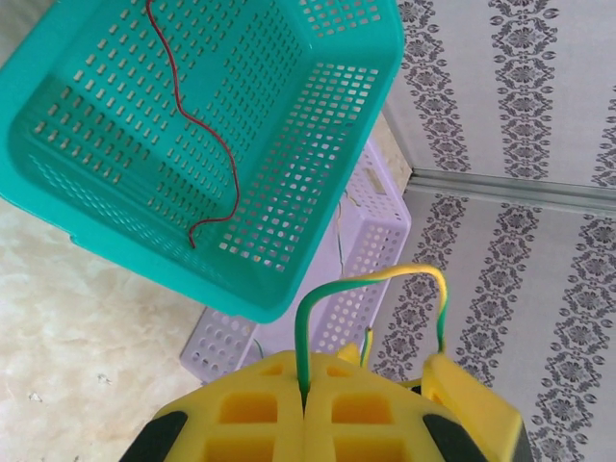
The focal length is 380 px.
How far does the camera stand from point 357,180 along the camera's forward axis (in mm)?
545

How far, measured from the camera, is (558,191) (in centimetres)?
68.3

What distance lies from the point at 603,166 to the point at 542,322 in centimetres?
27.1

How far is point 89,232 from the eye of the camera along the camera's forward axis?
0.638 feet

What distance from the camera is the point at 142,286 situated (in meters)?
0.34

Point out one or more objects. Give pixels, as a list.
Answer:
- red wire [236, 182]
- green-and-yellow wire [384, 275]

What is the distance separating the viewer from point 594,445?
0.54 meters

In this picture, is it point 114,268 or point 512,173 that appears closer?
point 114,268

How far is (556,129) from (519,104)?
7.4 cm

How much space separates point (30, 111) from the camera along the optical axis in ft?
0.81

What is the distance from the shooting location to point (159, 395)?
0.38m

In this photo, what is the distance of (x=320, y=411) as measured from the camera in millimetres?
65

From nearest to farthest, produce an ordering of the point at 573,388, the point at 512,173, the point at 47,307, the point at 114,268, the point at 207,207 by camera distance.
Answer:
1. the point at 47,307
2. the point at 114,268
3. the point at 207,207
4. the point at 573,388
5. the point at 512,173

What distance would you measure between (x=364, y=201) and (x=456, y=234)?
0.28 metres

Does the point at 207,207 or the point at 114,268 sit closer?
the point at 114,268

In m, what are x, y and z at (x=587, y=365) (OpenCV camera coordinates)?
(0.442, 0.203, 0.579)

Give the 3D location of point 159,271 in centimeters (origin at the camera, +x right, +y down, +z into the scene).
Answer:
(-8.8, 2.3, 23.3)

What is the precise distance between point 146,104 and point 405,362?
62.1cm
